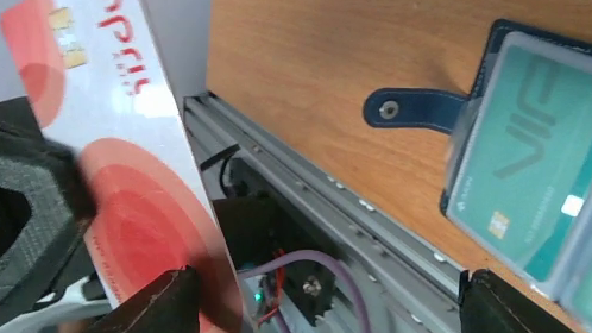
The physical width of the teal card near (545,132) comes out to 5.5cm.
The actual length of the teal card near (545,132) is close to 8.4cm.
